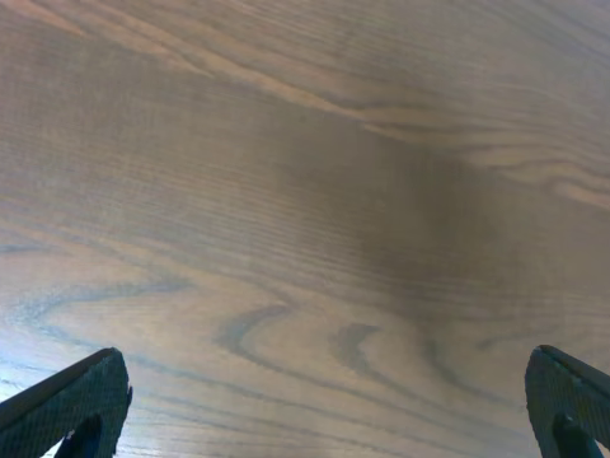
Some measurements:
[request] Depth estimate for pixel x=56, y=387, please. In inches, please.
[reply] About 3.0 in
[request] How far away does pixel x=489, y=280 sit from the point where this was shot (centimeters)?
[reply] About 38.7 cm
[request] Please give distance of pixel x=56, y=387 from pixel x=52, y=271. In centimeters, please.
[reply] About 26.3 cm
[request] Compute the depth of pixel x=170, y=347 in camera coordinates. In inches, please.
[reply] About 12.2 in
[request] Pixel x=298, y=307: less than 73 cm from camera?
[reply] Yes
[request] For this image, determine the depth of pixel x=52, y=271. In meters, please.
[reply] About 0.303 m
